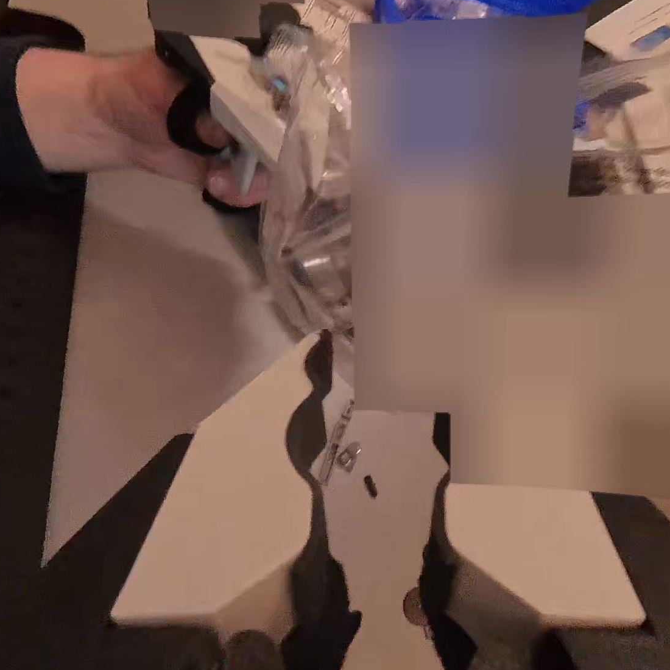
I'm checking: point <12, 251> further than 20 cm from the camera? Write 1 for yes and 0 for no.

1

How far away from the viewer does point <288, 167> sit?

17.2 cm

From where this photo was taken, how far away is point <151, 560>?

6.9 cm

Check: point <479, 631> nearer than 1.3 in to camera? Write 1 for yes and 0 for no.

0

